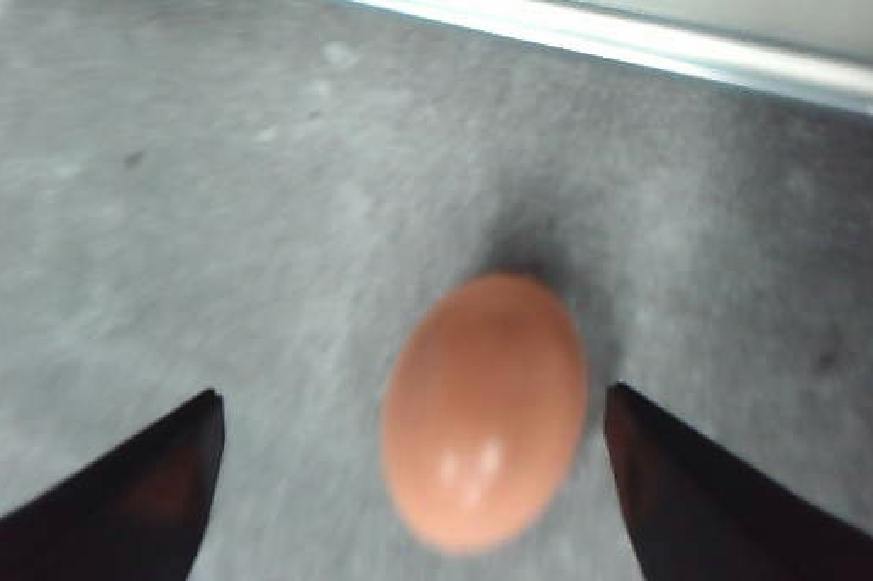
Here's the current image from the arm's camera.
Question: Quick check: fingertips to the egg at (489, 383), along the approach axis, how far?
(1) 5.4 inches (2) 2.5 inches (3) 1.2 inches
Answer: 3

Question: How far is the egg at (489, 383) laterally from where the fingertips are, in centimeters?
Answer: right: 1.4 centimeters

